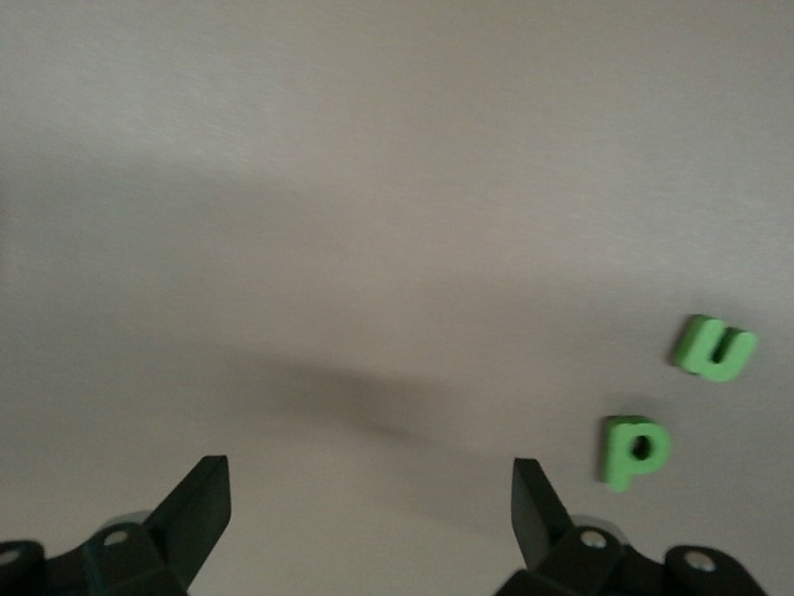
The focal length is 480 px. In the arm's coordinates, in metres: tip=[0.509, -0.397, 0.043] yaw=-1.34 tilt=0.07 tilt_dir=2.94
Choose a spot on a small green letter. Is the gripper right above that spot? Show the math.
Small green letter: at (638, 443)
Going straight down, the gripper lands at: (381, 425)
Offset right in the picture ≈ 0.114 m
Offset up in the picture ≈ -0.009 m
Picture right, in the arm's axes = (cos(yaw), sin(yaw)) = (cos(-1.34), sin(-1.34)) = (0.229, -0.973)
Picture up, in the arm's axes = (-sin(yaw), cos(yaw)) = (0.973, 0.229)
Move = offset right · picture right + offset up · picture up = 0.114 · (0.229, -0.973) + (-0.009) · (0.973, 0.229) = (0.017, -0.113) m
Goal = tip + move = (0.509, -0.397) + (0.017, -0.113) = (0.526, -0.510) m
Length of the move = √(0.017² + (-0.113)²) = 0.114 m
Lined up (within 0.02 m)? 0.114 ≥ 0.02, so no
